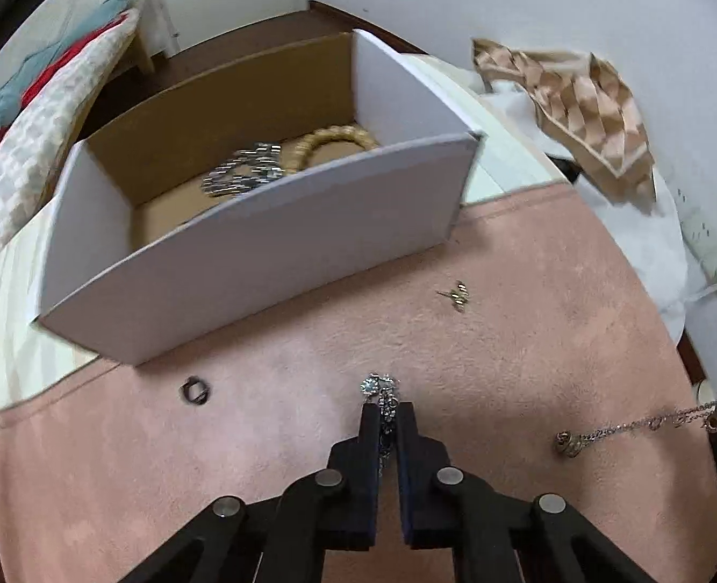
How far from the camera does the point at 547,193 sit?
0.183 meters

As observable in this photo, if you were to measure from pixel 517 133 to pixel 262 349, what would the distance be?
23.2cm

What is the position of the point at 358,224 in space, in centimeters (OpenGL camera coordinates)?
(0.0, 2.5, -12.4)

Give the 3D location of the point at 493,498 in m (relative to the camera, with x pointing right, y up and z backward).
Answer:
(0.031, -0.048, -0.062)

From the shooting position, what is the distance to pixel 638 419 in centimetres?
11.9

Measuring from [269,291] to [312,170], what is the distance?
0.205 ft

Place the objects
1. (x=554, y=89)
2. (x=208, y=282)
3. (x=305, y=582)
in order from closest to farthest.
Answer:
(x=305, y=582) → (x=208, y=282) → (x=554, y=89)

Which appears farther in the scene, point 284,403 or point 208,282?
point 284,403

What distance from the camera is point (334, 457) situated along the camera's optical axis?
3.45 inches

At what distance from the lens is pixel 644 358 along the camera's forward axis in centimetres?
13.3

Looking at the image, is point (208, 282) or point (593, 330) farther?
point (593, 330)

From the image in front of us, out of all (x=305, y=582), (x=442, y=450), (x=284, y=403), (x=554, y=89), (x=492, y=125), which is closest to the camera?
(x=305, y=582)

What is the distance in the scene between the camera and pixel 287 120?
0.623ft

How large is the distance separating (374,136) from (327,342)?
0.131 meters

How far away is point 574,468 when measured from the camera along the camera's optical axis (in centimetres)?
11.3

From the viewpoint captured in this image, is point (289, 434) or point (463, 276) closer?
point (289, 434)

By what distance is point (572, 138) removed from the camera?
52.7 cm

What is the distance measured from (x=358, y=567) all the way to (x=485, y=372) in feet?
0.339

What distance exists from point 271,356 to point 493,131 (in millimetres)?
214

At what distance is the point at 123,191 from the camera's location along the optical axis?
6.79 inches

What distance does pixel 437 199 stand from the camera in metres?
0.128

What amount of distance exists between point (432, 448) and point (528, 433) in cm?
6.6

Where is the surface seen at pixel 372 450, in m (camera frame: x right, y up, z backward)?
(0.004, -0.047, -0.090)
